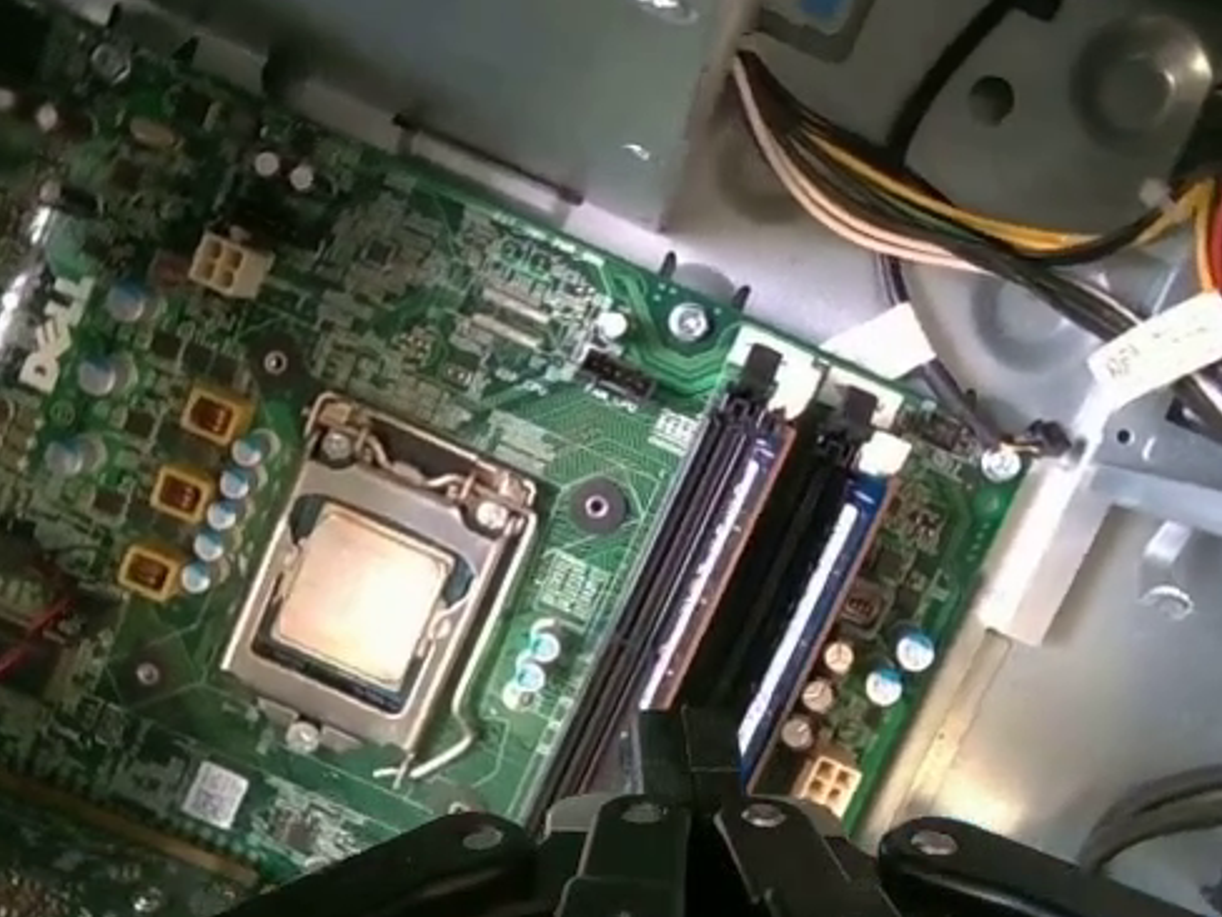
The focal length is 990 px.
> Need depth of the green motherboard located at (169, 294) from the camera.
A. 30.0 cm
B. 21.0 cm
B.
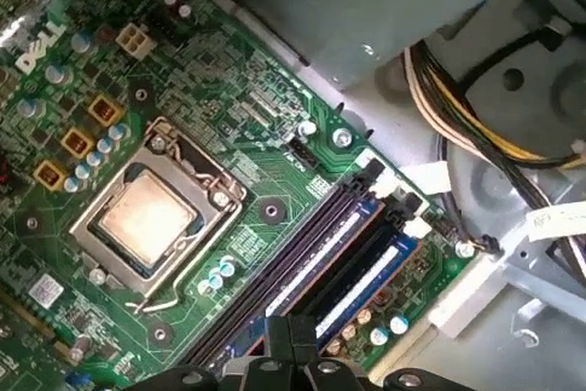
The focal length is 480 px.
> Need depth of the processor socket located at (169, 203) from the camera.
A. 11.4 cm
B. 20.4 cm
B.
